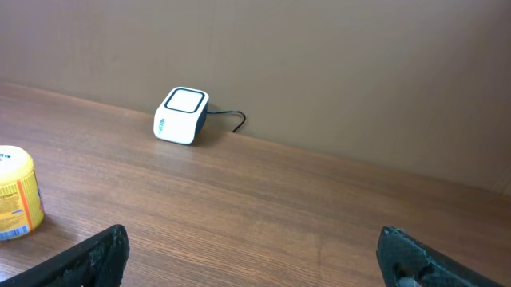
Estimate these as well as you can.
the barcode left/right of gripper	left
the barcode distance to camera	10.9 in
